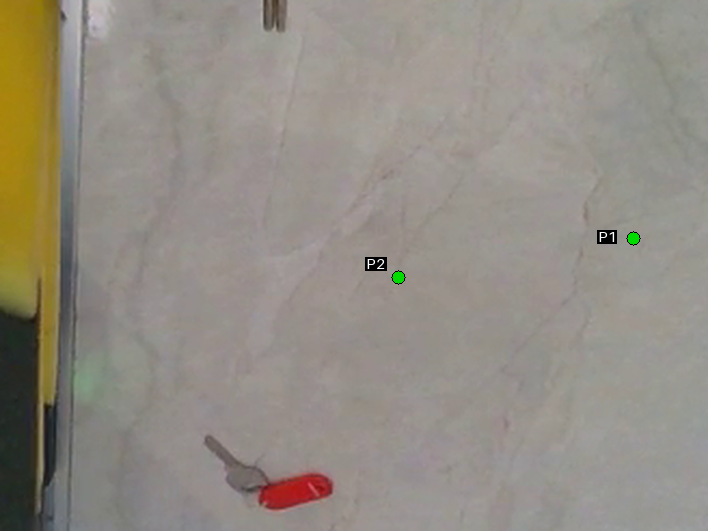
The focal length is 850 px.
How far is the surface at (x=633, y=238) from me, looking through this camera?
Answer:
0.402 meters.
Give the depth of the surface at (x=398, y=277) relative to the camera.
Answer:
0.423 meters.
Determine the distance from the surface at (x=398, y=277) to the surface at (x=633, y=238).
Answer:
0.110 meters.
